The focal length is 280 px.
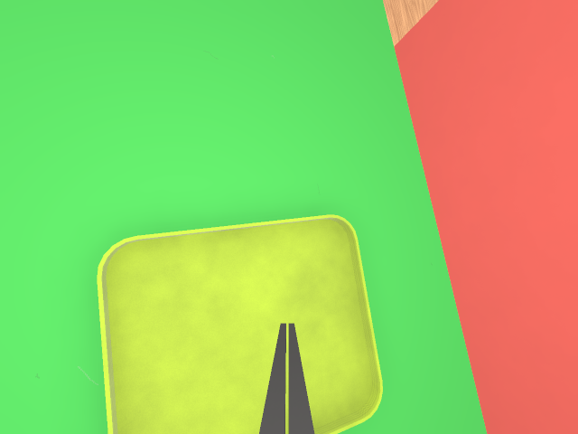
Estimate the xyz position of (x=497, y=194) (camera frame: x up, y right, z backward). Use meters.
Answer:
(0.042, 0.394, -0.521)

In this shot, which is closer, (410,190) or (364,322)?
(364,322)

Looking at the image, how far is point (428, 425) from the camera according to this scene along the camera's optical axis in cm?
30.2

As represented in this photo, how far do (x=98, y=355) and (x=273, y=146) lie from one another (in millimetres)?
233

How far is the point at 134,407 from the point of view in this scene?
0.21 m

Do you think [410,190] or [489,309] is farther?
[489,309]

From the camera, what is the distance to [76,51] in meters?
0.24

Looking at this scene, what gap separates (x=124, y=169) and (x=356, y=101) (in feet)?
0.86

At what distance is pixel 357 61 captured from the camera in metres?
0.34

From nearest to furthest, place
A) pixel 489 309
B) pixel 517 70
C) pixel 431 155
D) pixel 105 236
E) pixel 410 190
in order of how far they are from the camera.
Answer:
pixel 105 236
pixel 410 190
pixel 517 70
pixel 489 309
pixel 431 155

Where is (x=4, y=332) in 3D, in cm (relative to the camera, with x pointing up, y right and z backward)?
(-8.1, -19.9, -19.3)

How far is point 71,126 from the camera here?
0.23 m

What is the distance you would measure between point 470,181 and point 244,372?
22.19 inches

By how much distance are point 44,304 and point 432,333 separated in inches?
14.75

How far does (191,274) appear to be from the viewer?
0.781 ft

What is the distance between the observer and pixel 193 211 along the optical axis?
250 mm

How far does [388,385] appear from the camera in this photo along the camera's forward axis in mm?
292
